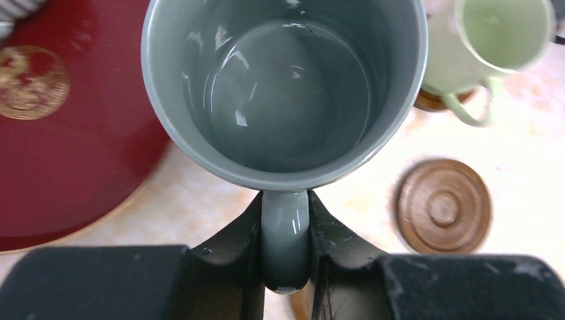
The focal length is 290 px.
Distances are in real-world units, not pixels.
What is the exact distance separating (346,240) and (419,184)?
0.257m

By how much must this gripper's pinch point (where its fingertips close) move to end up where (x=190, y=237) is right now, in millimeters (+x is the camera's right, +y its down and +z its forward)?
(-94, 55, 129)

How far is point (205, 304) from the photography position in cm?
4.6

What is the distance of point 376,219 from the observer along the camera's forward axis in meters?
0.307

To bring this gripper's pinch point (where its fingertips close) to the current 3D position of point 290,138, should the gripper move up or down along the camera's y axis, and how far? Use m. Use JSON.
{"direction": "up", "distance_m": 0.029}

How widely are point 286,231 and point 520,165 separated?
0.368m

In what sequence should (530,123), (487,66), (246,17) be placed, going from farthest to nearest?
(530,123)
(487,66)
(246,17)

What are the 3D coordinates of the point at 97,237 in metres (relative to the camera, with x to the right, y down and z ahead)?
(-0.177, 0.072, 0.266)

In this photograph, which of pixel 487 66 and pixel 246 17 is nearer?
pixel 246 17

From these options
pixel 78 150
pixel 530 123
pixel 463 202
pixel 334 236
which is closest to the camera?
pixel 334 236

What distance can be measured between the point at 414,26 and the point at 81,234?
12.18 inches

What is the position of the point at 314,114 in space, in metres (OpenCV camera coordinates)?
(0.013, -0.022, 0.136)

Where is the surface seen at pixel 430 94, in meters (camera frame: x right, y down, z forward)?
(0.156, -0.072, 0.312)

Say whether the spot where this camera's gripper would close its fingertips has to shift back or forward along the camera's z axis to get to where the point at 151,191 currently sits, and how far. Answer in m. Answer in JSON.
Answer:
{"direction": "forward", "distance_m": 0.127}

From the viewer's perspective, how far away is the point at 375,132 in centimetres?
9.0

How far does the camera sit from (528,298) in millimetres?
31

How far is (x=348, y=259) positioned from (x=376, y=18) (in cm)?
9.2

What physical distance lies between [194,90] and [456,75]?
241 mm

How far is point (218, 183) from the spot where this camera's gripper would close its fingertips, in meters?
0.153

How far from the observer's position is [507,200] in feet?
1.088

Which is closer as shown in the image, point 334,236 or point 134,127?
point 334,236

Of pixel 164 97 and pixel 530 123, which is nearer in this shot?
pixel 164 97

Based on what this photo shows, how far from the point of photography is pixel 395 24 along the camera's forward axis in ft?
0.331

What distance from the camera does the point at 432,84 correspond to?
0.958ft

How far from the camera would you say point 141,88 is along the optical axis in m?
0.279

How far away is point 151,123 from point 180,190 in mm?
71

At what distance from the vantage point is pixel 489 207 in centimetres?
31.7
